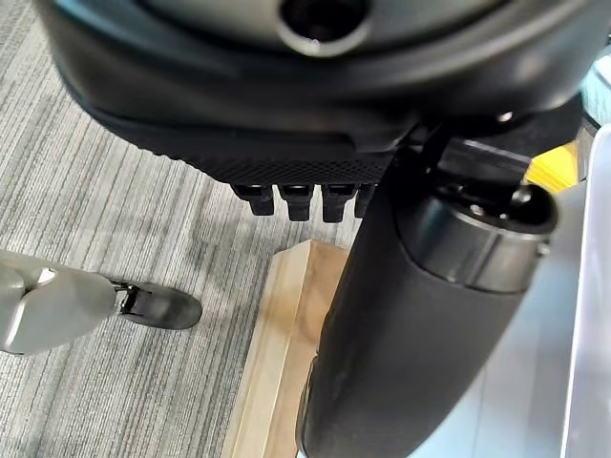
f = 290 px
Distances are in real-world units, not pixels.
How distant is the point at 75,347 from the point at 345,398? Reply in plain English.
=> Looks like 53.9 centimetres.
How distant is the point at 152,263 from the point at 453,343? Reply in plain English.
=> Looks like 52.6 centimetres.
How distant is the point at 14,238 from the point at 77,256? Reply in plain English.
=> Looks like 8.7 centimetres.
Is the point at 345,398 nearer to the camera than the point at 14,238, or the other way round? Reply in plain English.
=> Should be the point at 345,398.
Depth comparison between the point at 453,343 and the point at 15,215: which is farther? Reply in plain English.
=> My answer is the point at 15,215.
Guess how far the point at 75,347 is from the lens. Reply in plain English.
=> About 44.1 centimetres.
